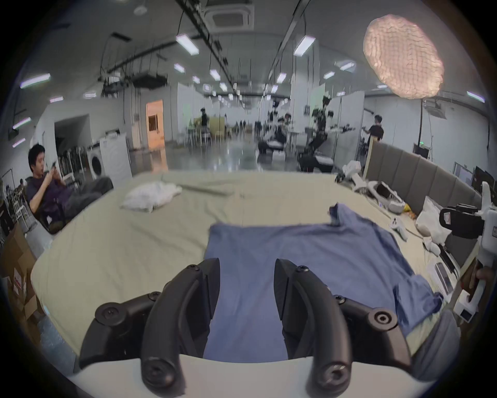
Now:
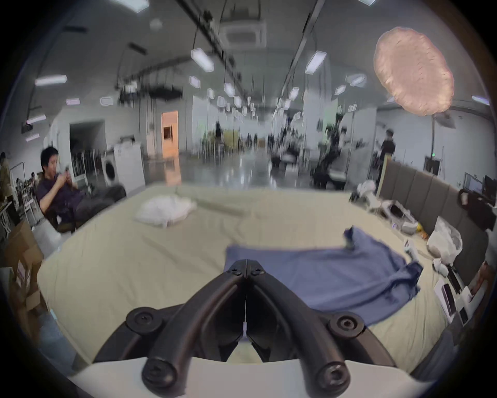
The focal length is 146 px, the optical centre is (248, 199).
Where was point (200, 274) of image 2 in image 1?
[184, 253]
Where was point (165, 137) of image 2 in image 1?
[151, 128]
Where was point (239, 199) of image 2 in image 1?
[223, 182]
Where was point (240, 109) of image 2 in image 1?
[226, 95]
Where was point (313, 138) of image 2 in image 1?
[300, 123]
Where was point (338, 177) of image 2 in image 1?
[324, 160]
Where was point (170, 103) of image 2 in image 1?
[155, 91]
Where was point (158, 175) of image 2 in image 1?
[145, 166]
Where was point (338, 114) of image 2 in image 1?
[325, 98]
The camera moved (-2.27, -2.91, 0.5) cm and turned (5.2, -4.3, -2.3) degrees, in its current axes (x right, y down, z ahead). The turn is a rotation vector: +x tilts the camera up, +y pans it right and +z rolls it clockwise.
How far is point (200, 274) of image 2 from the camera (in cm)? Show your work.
Match in image 1: (184, 253)
Lens distortion: too large to triangulate
Depth by eye ≈ 34.1 cm
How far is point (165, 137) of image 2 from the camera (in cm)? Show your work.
Match in image 1: (151, 128)
Lens distortion: too large to triangulate
Depth by eye ≈ 599.7 cm
